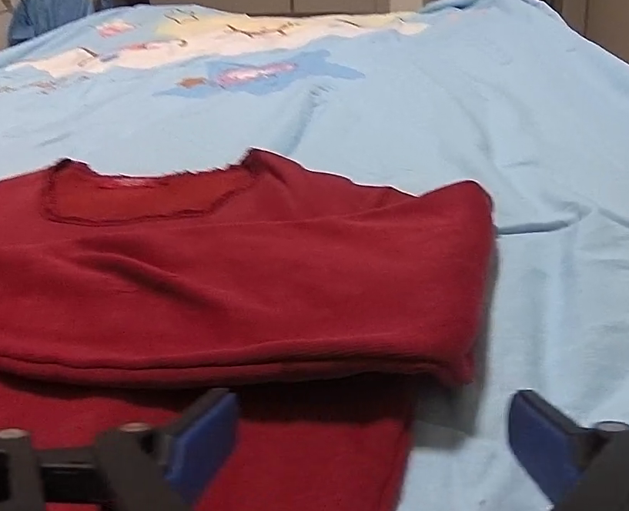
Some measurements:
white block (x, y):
No white block in view
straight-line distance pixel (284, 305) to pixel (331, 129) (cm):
29.5
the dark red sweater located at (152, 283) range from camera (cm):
27.7
